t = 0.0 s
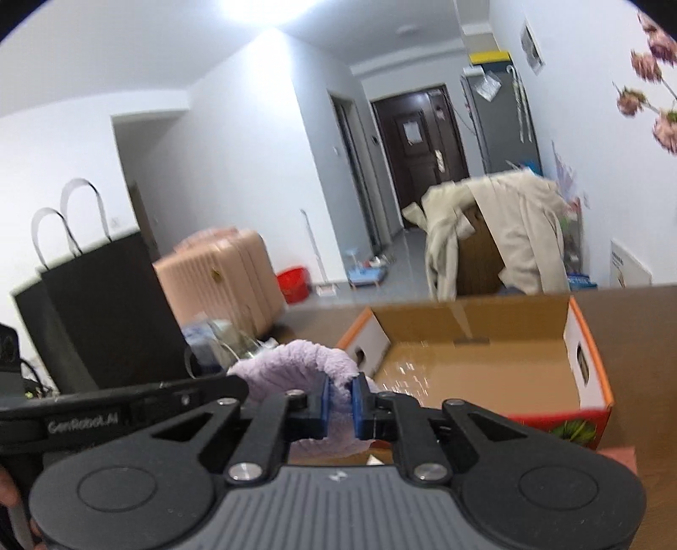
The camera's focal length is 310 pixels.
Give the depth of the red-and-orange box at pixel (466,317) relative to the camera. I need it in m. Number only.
0.45
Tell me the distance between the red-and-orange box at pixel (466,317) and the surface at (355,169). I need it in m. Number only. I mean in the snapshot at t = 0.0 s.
3.55
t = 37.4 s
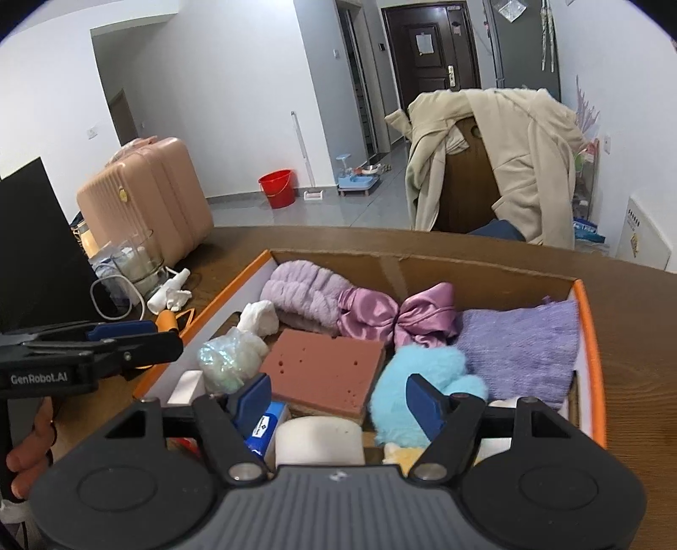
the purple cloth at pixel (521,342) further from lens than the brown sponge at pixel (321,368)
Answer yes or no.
No
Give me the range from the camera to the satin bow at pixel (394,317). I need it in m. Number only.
0.28
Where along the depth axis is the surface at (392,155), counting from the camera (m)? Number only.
3.55
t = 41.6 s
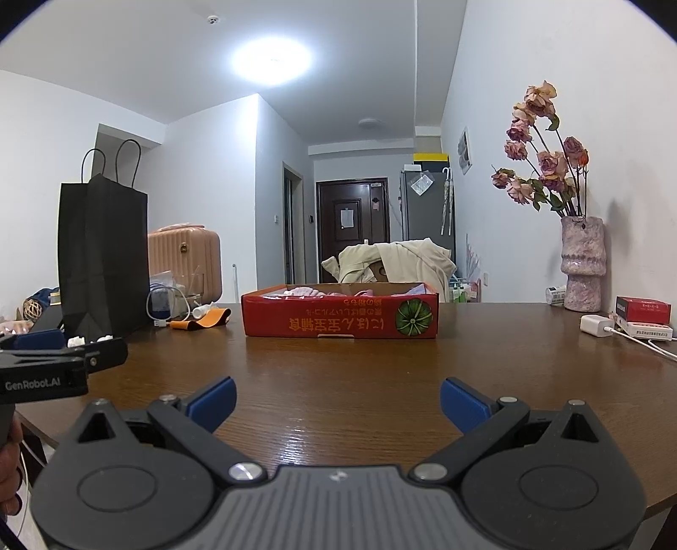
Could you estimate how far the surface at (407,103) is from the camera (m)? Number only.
3.13
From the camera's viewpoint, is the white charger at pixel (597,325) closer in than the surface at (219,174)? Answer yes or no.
Yes
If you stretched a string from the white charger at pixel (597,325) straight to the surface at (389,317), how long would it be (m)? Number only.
0.37
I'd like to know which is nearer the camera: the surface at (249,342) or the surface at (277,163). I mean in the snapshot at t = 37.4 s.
surface at (249,342)
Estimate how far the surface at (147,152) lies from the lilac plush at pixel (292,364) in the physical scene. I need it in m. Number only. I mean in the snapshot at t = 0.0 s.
4.50
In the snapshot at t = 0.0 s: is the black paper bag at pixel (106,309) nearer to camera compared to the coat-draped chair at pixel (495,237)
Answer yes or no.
Yes
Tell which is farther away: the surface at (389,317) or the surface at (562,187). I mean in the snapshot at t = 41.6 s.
surface at (562,187)
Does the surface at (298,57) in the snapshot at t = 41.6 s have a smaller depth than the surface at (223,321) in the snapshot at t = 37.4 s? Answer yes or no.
No
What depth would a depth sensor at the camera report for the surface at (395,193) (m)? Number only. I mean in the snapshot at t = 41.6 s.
4.80
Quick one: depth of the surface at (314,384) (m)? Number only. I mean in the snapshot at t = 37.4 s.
0.24
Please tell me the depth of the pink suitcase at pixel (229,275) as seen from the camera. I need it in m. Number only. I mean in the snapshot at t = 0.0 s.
0.61
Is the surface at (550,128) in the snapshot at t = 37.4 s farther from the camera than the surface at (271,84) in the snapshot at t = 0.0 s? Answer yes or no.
No
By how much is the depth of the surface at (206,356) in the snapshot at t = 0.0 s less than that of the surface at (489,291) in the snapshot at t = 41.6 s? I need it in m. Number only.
1.27
